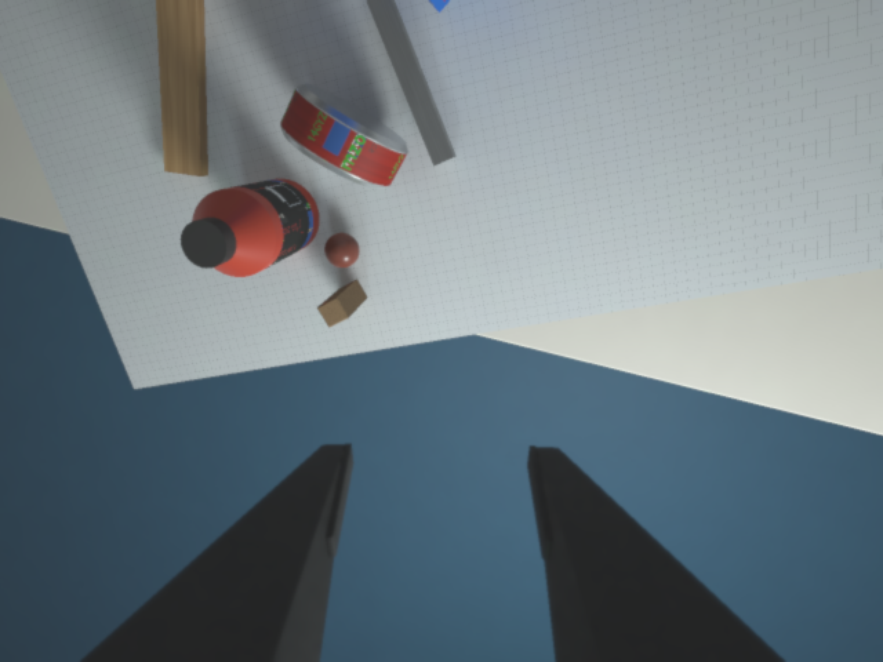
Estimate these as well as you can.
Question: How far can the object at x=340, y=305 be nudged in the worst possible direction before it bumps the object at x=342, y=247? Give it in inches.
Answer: Roughly 0.5 inches.

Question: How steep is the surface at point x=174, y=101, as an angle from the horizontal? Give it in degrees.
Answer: Roughly 0 degrees.

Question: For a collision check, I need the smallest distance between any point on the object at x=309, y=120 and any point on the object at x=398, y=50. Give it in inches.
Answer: Roughly 0.5 inches.

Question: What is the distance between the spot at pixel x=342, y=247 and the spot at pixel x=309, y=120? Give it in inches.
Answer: Roughly 4.2 inches.

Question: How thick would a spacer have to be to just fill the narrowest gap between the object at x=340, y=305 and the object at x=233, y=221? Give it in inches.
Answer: Roughly 1.7 inches.

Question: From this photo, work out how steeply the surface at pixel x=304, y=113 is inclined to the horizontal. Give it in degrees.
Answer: Roughly 30 degrees.

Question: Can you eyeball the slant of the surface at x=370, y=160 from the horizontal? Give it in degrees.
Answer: Roughly 43 degrees.

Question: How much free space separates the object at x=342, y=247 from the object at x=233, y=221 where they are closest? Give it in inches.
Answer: Roughly 0.5 inches.

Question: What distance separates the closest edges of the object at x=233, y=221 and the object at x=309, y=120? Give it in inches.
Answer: Roughly 1.6 inches.

